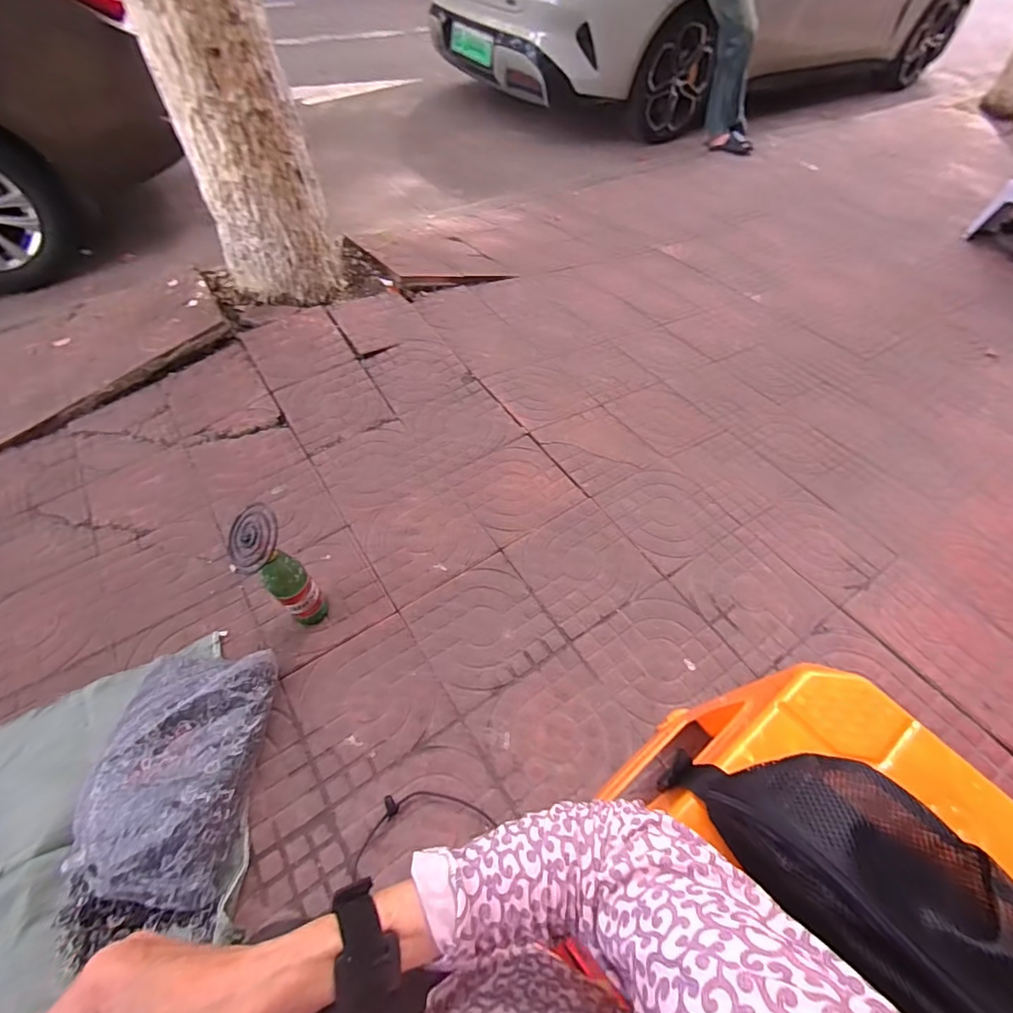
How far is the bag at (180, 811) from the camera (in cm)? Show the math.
Edge pixels: (270, 651), (71, 970)
True span ≈ 57.7 cm
Apparent span = √((270 − 71)² + (970 − 651)²) = 376 px
Focal length ≈ 500 px
Distance = focal length × true span / apparent span = 500 × 57.7 / 376 = 76.7 cm
